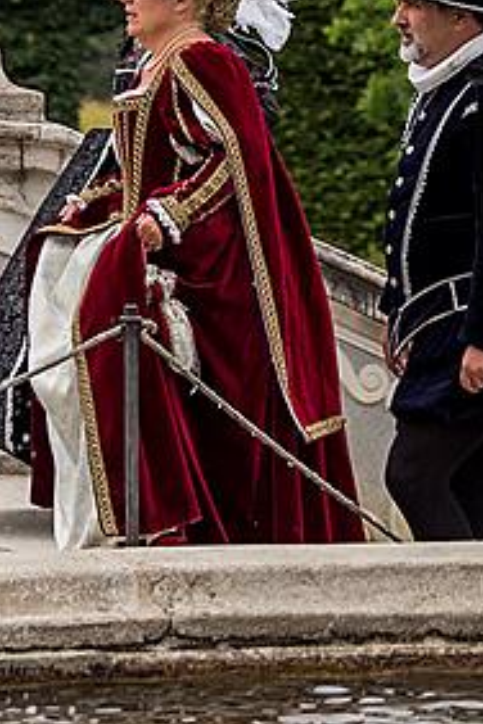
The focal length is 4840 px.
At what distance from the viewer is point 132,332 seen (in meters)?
9.14

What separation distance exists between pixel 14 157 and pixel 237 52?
1.92m

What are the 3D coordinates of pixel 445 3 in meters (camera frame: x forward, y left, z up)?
(9.41, -0.40, 0.70)

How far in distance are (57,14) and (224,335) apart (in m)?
16.1

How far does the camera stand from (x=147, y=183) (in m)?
9.79

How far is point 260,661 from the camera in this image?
8095 millimetres

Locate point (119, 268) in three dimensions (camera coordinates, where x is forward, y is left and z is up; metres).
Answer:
(9.57, 0.24, 0.19)

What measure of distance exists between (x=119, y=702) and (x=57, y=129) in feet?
12.8

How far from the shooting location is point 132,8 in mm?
9821

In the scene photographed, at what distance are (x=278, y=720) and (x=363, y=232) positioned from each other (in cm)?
1797

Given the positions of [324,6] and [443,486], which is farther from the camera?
[324,6]

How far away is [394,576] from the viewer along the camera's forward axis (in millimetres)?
8197

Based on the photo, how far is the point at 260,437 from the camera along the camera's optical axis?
30.9ft

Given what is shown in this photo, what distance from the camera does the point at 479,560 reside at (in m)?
8.27

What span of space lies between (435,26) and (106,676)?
1.96m

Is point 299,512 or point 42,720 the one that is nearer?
point 42,720

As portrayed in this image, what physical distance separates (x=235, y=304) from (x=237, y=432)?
26cm

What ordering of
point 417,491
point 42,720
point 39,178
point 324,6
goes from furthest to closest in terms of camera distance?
1. point 324,6
2. point 39,178
3. point 417,491
4. point 42,720

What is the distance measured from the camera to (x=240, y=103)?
9675 mm

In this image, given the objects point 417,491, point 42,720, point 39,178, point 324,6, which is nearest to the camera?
point 42,720

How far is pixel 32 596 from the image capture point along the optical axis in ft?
26.3

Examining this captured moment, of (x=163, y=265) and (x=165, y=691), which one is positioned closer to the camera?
(x=165, y=691)

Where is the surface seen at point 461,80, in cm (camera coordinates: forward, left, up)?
(944, -43, 55)
